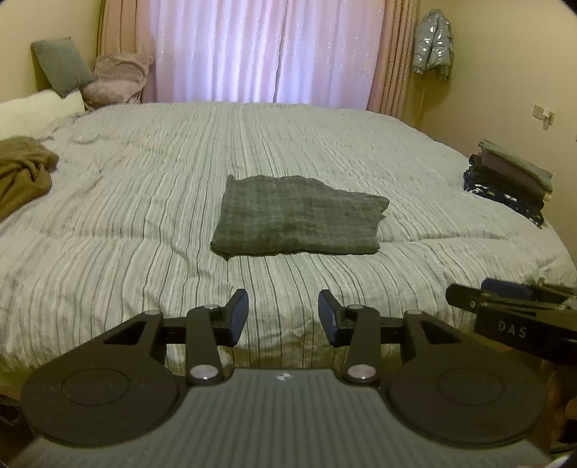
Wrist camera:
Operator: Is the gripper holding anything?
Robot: No, its two fingers are open with nothing between them.
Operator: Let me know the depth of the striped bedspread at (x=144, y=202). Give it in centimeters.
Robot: 43 cm or so.
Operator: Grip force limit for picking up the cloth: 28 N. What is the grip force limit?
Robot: The grip force limit is 28 N.
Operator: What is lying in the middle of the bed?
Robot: A dark grey piece of folded cloth is lying on the bedspread.
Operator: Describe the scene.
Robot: A bedroom is seen over a black two-fingered gripper, with a large bed under a pale, striped bedspread. A dark grey cloth lies on the bed, with other folded fabrics and cushions around its edges. Behind it are a lilac sheer curtain and beige-pink drapes, and a shiny silver-grey jacket hangs to the right.
